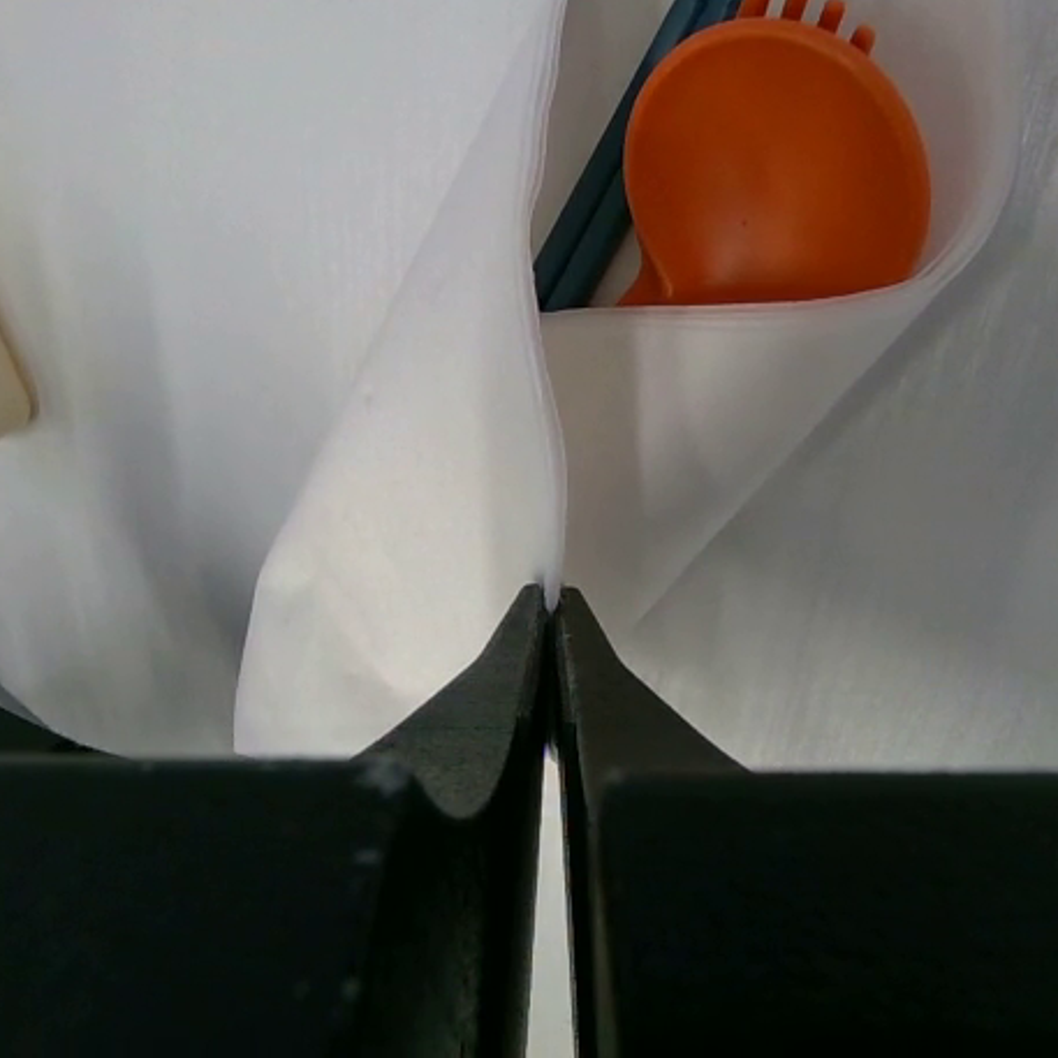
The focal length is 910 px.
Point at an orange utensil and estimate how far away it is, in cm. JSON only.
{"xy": [774, 160], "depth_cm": 10.8}
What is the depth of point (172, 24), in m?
0.19
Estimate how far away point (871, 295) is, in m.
0.11
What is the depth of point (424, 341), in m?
0.16
